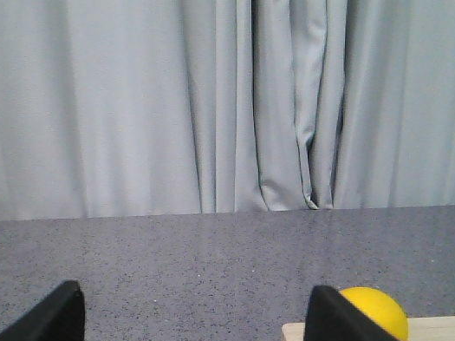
Operator: Splitting the image down the middle, would the left piece hold more or less of the bamboo cutting board located at x=443, y=338 than the right piece?
Robot: Less
Operator: Someone directly in front of the camera, looking back at it, wants to face the bamboo cutting board located at x=443, y=338. Should they turn left or right?
Robot: Left
